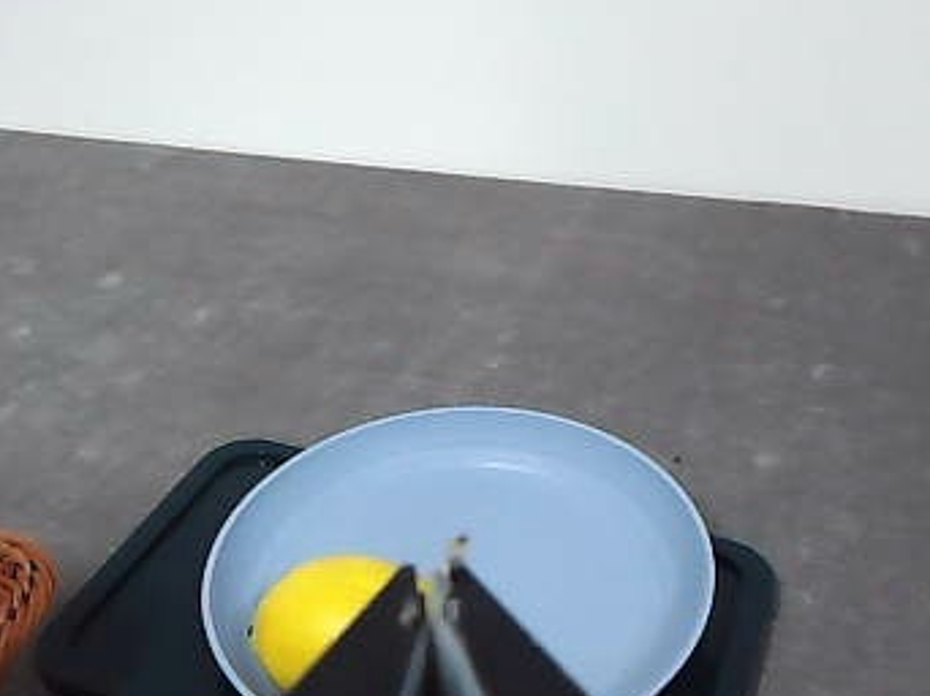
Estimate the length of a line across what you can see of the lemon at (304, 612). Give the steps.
True span: about 4.8 cm
Endpoints: (262, 658), (357, 556)
Span in pixels = sqrt((357 - 262)^2 + (658 - 556)^2) = 139 px
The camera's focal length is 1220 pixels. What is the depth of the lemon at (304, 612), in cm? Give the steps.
Depth = focal length * true span / span in pixels = 1220 * 4.8 / 139 = 42.1 cm
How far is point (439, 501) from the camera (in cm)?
53.1
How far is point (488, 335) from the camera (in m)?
0.670
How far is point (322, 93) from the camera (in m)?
0.856
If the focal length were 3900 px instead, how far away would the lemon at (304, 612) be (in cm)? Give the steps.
Depth = focal length * true span / span in pixels = 3900 * 4.8 / 139 = 134.7 cm
